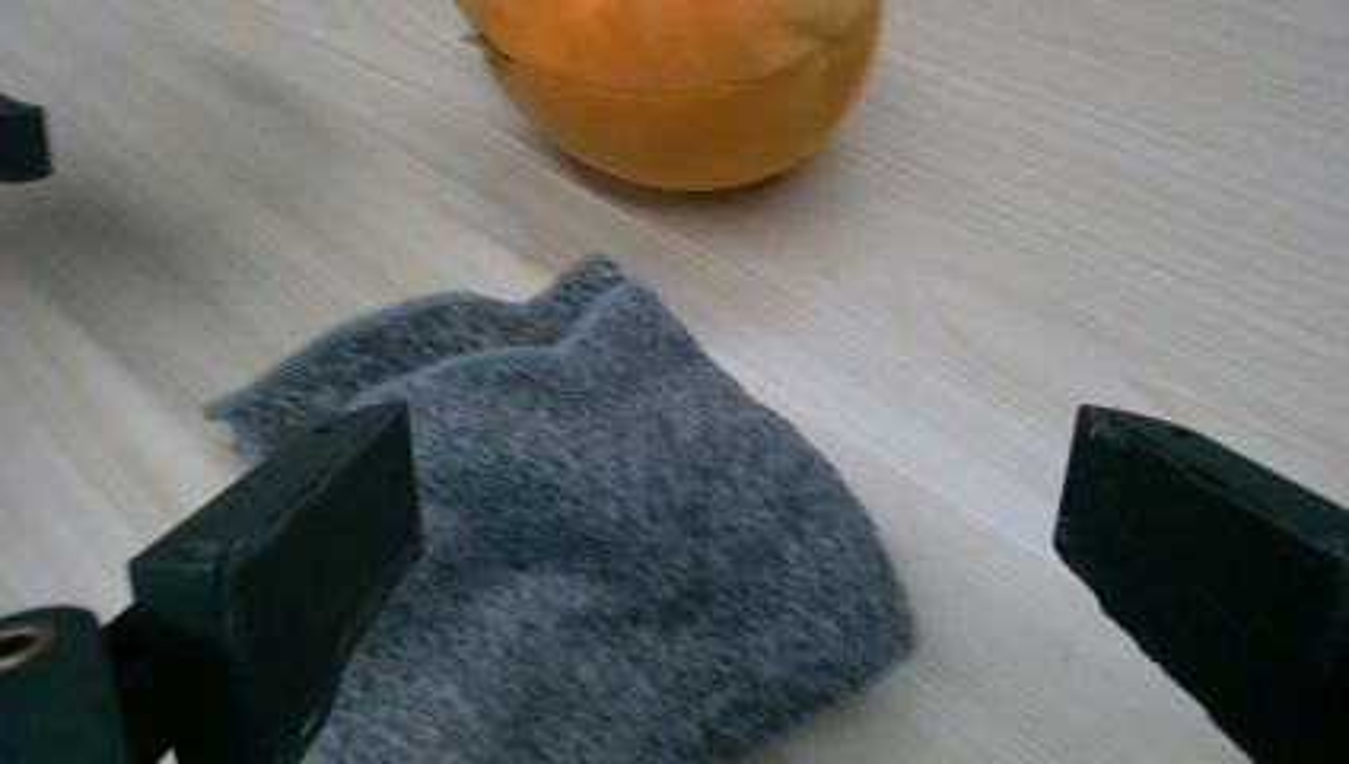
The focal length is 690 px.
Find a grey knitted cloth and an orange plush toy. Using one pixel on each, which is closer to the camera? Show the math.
Grey knitted cloth: at (647, 600), depth ~ 16.2 cm
Orange plush toy: at (691, 93), depth ~ 19.5 cm
Compare the depths: 16.2 < 19.5
Closer to the camera: grey knitted cloth
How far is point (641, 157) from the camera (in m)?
0.219
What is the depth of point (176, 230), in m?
0.256
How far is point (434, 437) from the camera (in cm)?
17.1
